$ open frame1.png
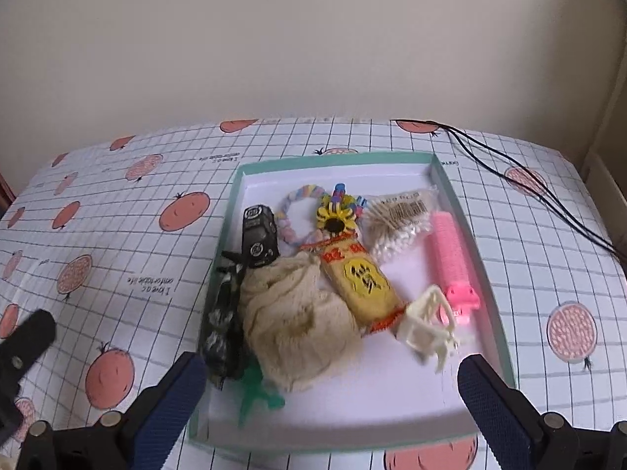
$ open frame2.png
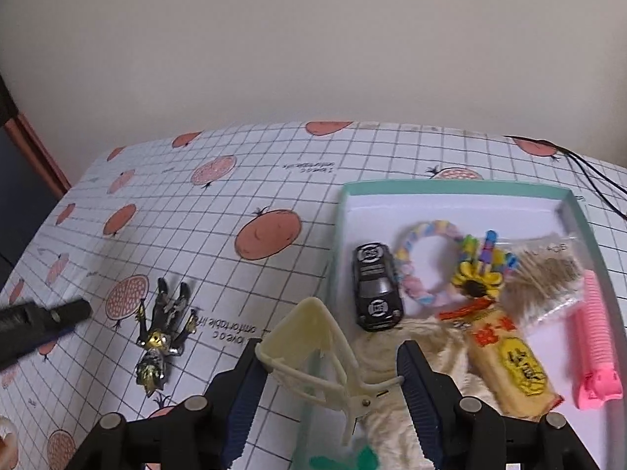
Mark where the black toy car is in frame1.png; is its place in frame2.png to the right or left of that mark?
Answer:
Right.
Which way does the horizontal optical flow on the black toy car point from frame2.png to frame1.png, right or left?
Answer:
Left.
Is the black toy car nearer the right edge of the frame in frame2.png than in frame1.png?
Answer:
Yes.
